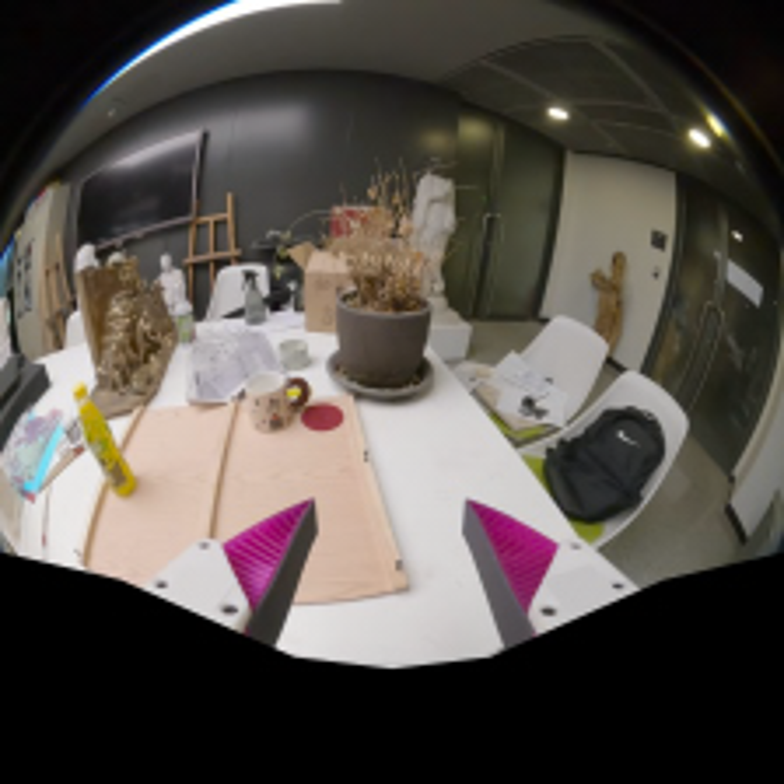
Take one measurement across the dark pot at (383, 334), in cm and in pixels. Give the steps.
Real size ≈ 19.1 cm
Edges: (338, 341), (421, 348)
Size in the image = √((421 - 338)² + (348 - 341)²) = 83 px
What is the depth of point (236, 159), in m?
1.695
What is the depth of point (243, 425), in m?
0.592
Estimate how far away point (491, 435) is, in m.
0.643
